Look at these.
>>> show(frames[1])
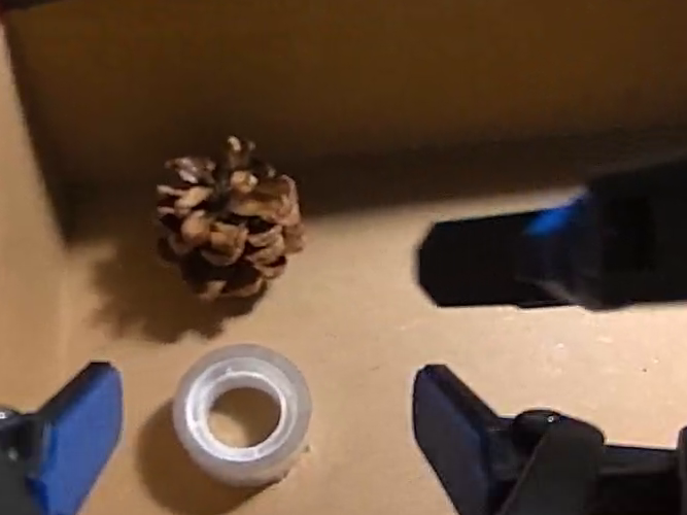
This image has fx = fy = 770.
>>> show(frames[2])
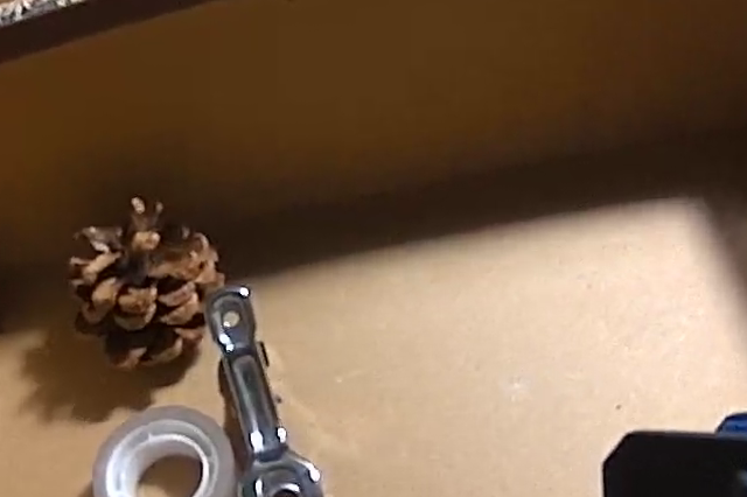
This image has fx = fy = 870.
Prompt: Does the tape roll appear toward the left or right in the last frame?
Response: left

